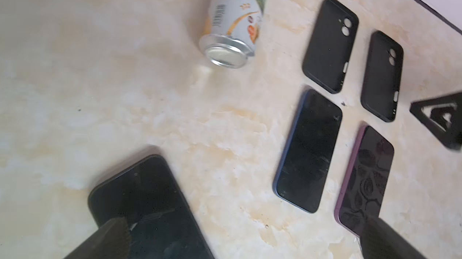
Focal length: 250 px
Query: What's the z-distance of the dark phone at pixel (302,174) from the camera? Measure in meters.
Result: 0.319 meters, roughly.
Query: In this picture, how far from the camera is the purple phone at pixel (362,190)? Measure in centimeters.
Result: Approximately 35.6 centimeters.
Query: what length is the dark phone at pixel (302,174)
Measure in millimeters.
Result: Roughly 145 millimeters.
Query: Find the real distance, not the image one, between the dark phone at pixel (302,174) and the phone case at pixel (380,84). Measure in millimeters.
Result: 224 millimeters or so.
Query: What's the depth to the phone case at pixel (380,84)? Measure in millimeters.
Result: It's about 426 millimeters away.
